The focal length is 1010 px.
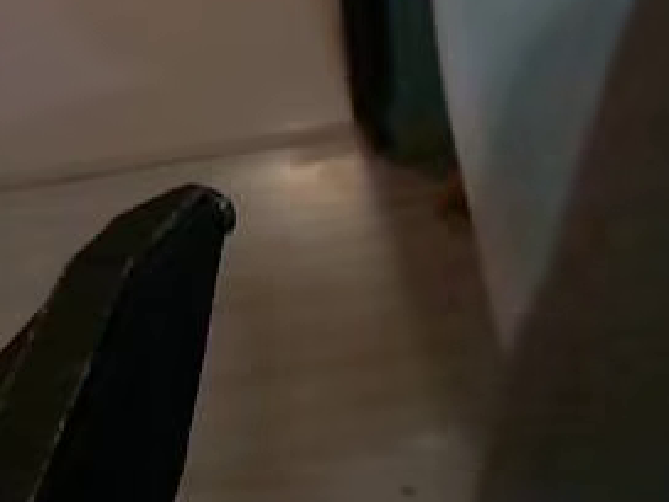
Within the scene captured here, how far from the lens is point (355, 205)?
0.901 meters

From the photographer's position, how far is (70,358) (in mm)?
80

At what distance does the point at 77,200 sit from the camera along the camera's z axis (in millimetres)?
934

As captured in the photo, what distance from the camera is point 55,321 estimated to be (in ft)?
0.279

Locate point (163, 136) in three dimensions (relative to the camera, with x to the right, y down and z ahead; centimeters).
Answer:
(-15.9, -10.9, 96.0)

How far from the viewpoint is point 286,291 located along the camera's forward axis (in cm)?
86.4

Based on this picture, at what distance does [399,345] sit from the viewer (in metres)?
0.841

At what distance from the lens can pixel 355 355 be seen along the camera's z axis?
33.09 inches

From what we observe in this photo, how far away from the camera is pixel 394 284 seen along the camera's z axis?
0.862 meters

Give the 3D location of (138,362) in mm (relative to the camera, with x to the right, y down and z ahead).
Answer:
(-16, 9, 86)

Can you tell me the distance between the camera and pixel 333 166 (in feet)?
3.036

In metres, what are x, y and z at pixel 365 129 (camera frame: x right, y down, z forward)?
(0.029, -0.113, 0.926)
